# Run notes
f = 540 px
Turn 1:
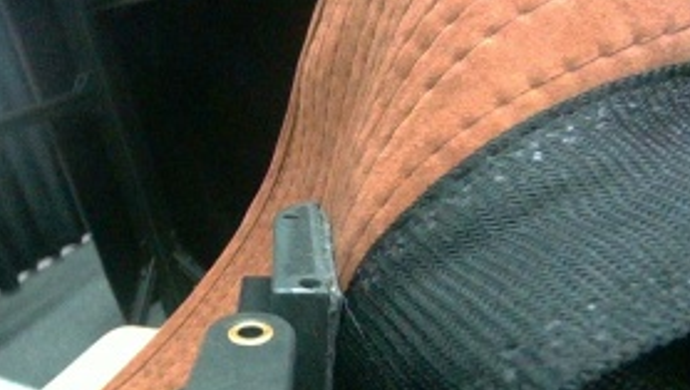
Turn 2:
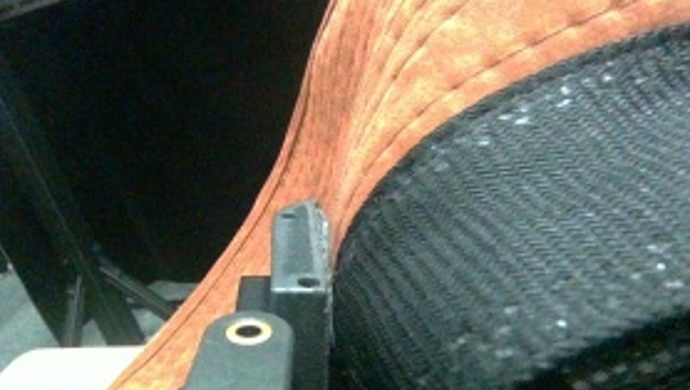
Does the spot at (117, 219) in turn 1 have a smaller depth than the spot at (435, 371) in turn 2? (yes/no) no
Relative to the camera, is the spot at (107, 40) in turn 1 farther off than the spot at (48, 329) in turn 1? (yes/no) no
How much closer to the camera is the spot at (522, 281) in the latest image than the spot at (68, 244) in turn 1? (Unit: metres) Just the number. 2.30
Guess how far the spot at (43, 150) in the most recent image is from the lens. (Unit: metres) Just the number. 1.28
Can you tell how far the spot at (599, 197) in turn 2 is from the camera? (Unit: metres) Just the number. 0.07
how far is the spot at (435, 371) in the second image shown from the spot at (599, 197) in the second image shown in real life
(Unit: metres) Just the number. 0.03
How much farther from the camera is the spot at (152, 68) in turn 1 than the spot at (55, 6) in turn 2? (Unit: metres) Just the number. 0.23
